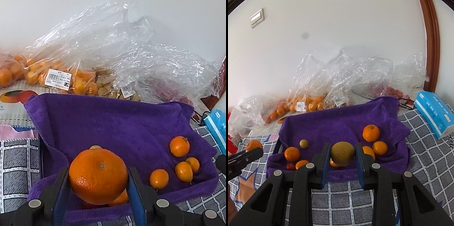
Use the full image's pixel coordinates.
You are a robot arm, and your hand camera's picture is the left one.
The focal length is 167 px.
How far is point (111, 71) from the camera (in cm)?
36.9
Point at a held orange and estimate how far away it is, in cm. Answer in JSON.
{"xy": [98, 175], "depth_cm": 9.9}
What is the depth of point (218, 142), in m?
0.381
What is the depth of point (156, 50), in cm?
31.6
